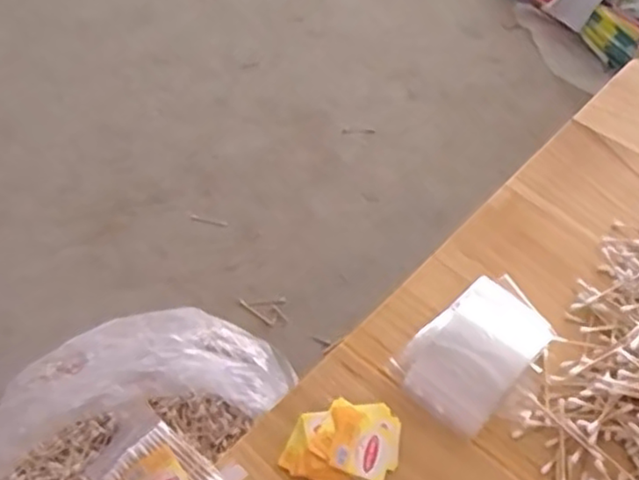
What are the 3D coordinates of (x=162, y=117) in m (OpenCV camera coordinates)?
(-0.297, -0.233, 1.276)

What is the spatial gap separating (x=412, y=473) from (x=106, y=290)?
2.638 feet

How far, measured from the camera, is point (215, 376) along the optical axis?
0.86 m

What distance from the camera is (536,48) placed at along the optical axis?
146.9 cm

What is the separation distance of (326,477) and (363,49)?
1134mm

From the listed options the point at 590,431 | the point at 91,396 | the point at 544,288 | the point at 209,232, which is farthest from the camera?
the point at 209,232

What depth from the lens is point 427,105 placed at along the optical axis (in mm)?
1418

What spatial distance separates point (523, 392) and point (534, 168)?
0.771 ft

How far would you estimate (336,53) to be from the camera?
1470mm

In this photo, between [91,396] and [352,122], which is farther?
[352,122]

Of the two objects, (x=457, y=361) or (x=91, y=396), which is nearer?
(x=457, y=361)

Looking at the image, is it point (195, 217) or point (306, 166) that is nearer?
point (195, 217)

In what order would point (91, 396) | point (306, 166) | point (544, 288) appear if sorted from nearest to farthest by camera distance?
point (544, 288) < point (91, 396) < point (306, 166)

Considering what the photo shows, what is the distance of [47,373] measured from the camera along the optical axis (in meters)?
0.95

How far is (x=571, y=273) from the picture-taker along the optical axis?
1.845ft

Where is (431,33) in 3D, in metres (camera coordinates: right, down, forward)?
(0.251, -0.461, 1.496)

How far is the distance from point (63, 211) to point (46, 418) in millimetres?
515

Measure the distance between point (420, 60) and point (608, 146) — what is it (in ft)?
2.83

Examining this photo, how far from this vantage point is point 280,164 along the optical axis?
4.401ft

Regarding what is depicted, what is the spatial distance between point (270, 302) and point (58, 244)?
0.41m

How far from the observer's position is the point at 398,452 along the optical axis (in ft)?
1.54

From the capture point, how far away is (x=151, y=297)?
113.5 centimetres

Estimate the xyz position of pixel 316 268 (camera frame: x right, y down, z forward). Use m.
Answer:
(-0.005, 0.052, 1.188)
